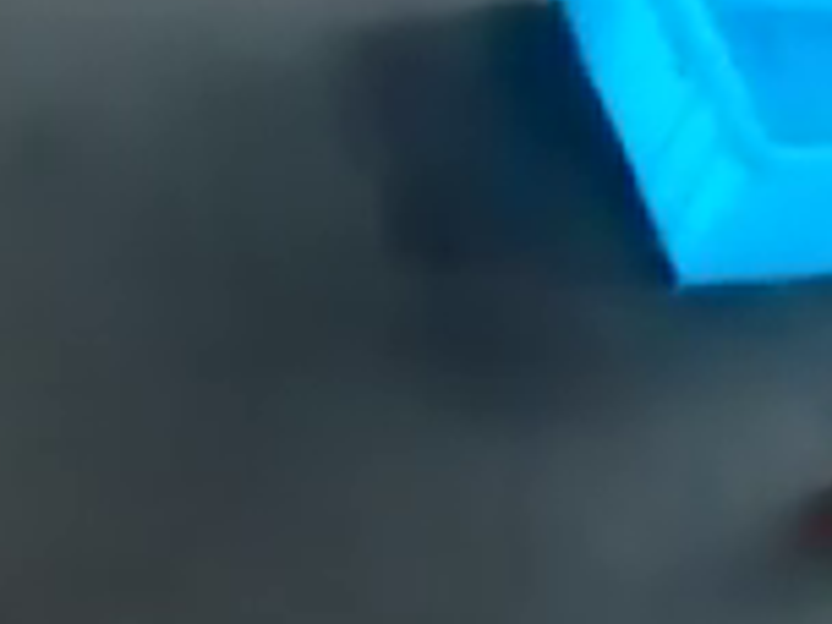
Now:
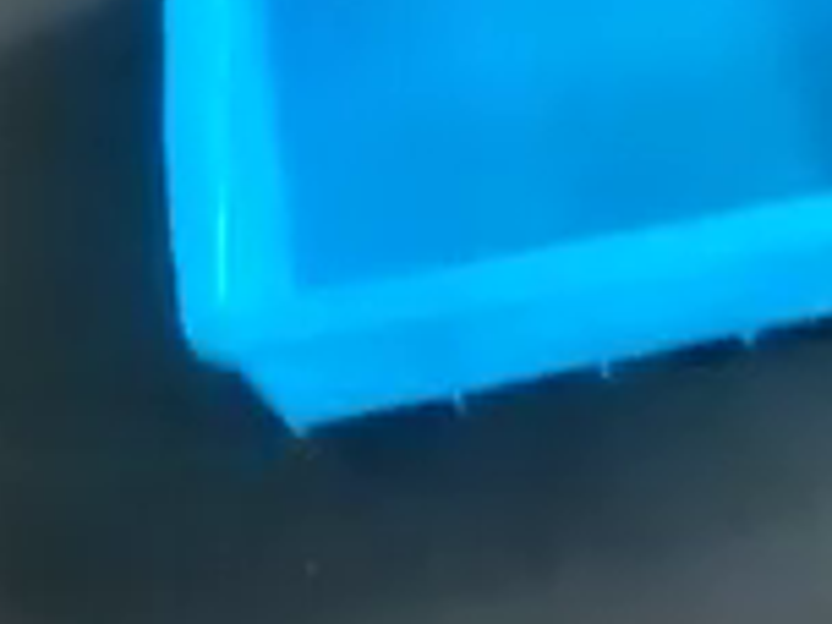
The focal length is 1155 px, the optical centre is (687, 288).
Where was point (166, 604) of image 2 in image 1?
[601, 391]
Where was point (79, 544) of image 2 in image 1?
[524, 350]
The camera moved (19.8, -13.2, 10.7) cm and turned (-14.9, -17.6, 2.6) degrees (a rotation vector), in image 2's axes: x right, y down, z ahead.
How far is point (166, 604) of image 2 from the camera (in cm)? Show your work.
Match in image 1: (601, 391)
Lens distortion: too large to triangulate
Depth by eye ≈ 23.4 cm
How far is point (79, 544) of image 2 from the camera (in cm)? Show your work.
Match in image 1: (524, 350)
Lens distortion: too large to triangulate
Depth by eye ≈ 23.7 cm
